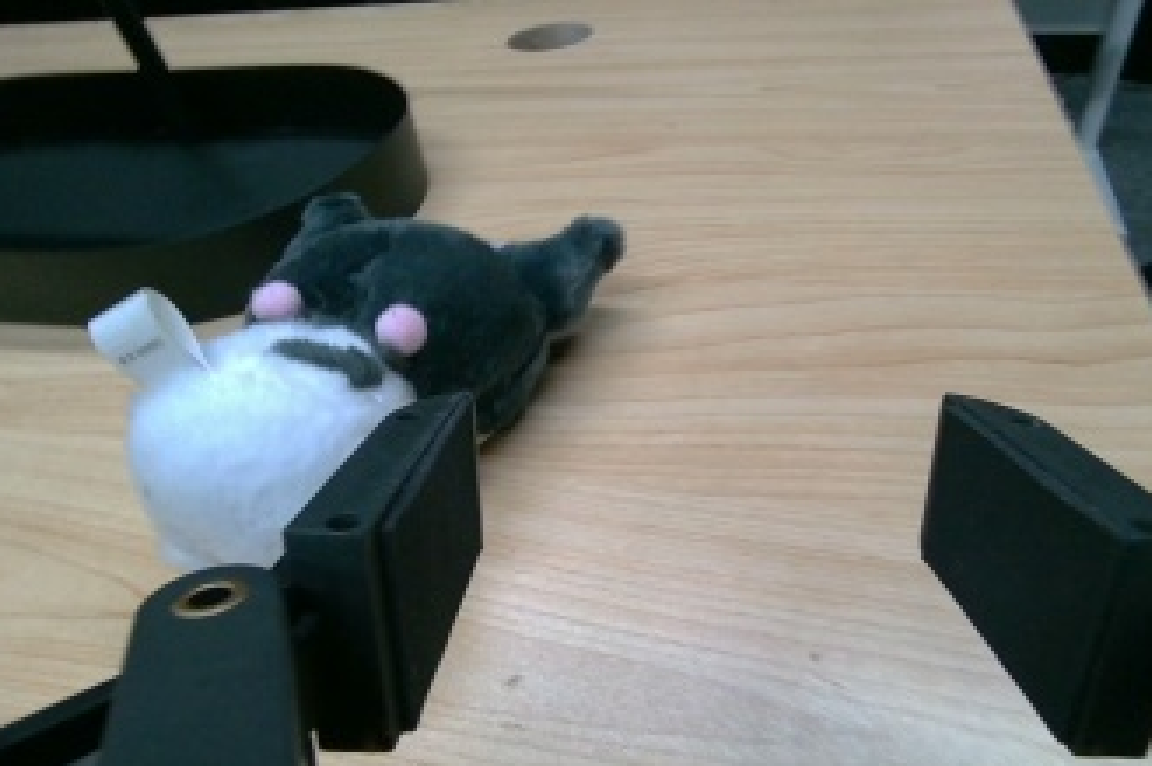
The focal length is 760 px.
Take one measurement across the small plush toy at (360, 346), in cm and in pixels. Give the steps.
Actual size ≈ 12.8 cm
Opposite edges: (131, 466), (603, 221)
Apparent size = sqrt((603 - 131)^2 + (466 - 221)^2) = 532 px
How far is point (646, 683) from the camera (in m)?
0.142
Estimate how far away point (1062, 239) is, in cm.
23.3
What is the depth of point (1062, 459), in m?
0.081
